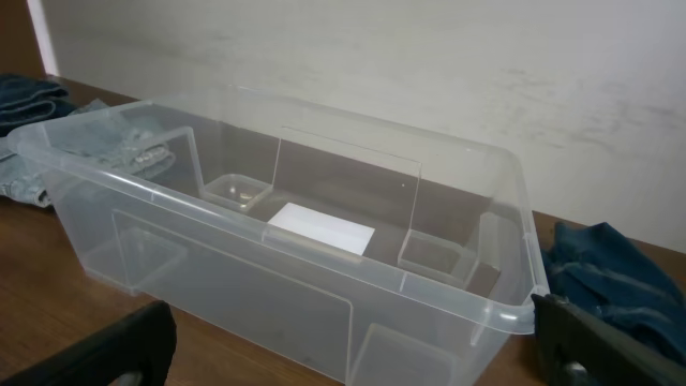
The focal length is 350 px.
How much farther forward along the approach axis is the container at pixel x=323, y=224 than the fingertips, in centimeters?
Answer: approximately 31.4 cm
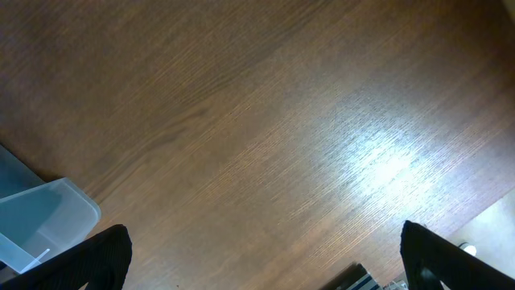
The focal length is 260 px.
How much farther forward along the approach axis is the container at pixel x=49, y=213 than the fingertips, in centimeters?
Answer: approximately 17.6 cm
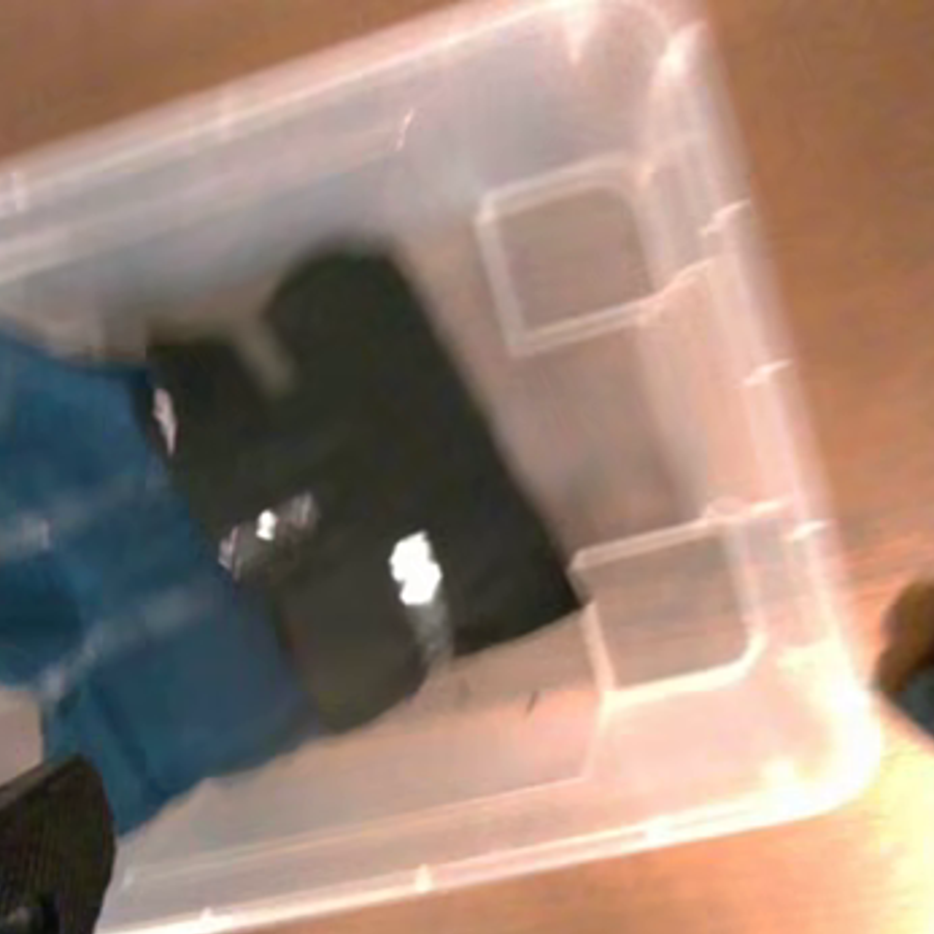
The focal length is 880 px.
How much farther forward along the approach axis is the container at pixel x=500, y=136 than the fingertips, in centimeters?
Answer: approximately 32.6 cm
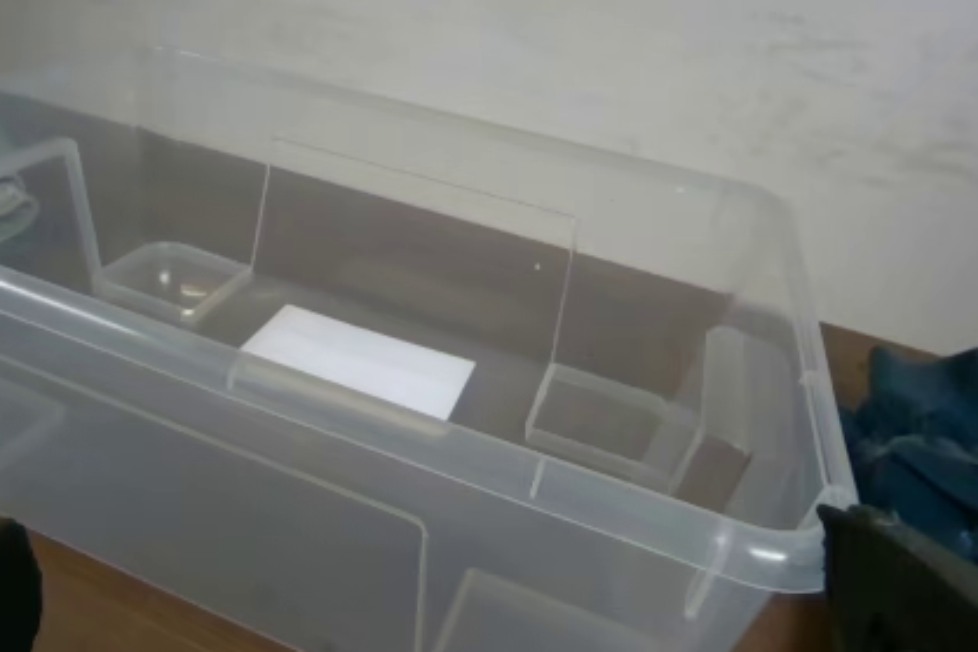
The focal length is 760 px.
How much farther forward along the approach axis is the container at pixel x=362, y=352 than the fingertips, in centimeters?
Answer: approximately 31.4 cm
